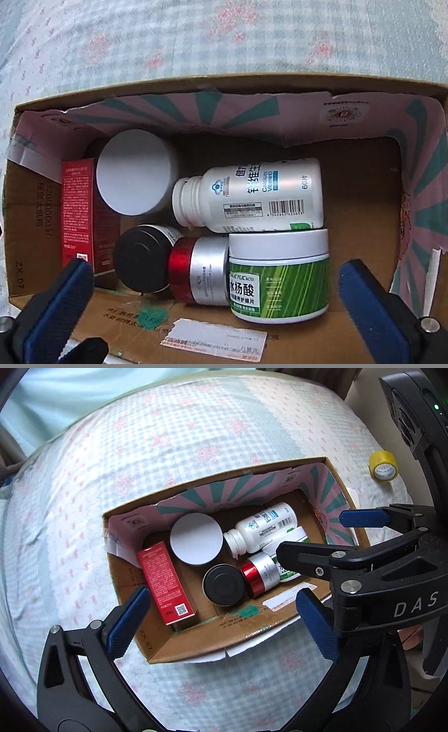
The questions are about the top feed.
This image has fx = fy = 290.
The red carton at 77,207 vs the white pill bottle at 257,194: is the first one farther from the camera?
1. No
2. Yes
-> 2
please estimate depth for the white-lidded jar at 138,178
1. 429 millimetres
2. 212 millimetres
-> 2
Along the viewing direction, how far away is the red-and-silver jar at 199,275?
1. 402 millimetres
2. 87 millimetres
3. 187 millimetres
4. 864 millimetres
-> 3
what depth is point 192,269 at
1. 106 millimetres
2. 60 millimetres
3. 189 millimetres
-> 3
